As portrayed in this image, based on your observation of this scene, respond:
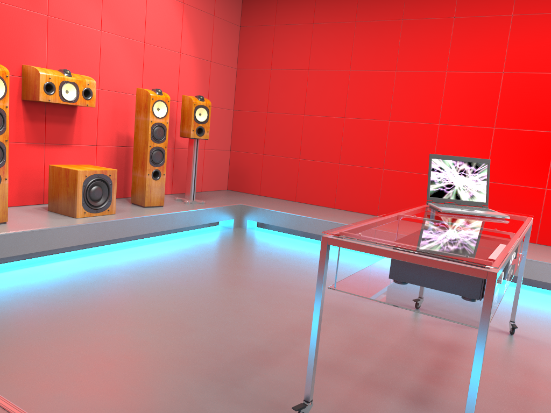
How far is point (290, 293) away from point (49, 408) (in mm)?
1683

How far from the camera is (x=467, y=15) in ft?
14.6

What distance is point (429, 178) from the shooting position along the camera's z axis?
2.64 m

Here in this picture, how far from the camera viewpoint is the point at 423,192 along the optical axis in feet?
15.7

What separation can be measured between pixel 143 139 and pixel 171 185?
42.2 inches

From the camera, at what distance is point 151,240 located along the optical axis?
4.13 m

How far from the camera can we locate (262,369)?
80.6 inches

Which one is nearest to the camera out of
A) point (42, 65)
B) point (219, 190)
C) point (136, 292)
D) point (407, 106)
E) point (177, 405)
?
point (177, 405)

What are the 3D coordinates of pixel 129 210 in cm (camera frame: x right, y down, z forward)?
(-124, 3, 405)

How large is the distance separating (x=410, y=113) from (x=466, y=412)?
3800 millimetres

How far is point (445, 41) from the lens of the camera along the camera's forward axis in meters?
4.57

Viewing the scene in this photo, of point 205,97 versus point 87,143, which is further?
point 205,97

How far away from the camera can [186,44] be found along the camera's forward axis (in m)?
5.06

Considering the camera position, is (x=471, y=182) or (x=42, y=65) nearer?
(x=471, y=182)

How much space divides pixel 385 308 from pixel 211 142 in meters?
3.36

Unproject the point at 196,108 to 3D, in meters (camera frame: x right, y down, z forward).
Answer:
(-0.76, -0.94, 4.57)

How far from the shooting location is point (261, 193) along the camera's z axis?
581 cm

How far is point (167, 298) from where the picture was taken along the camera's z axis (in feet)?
9.10

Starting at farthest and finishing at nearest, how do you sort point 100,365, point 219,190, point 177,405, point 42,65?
point 219,190 > point 42,65 > point 100,365 > point 177,405

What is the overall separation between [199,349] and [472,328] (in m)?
1.59

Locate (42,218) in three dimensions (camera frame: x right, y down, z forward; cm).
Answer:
(-167, 9, 342)

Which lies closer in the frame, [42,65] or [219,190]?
[42,65]

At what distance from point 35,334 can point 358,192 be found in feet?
12.0
